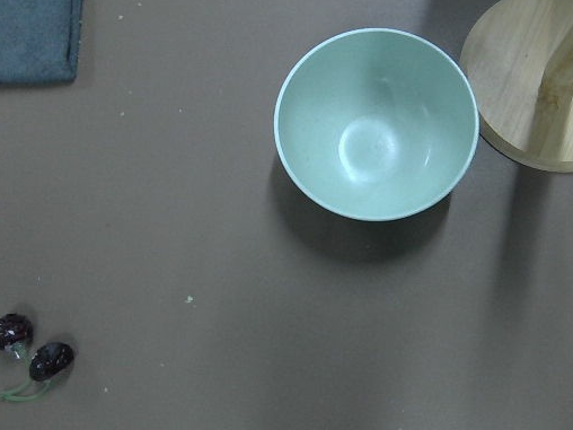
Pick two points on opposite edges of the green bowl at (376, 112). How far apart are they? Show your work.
True size ≈ 13.3 cm
Edge pixels: (274, 124), (478, 124)
Size in the image = 478 - 274 = 204 px
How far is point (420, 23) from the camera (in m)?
0.41
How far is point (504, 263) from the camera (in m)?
0.37
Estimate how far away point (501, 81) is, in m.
0.39
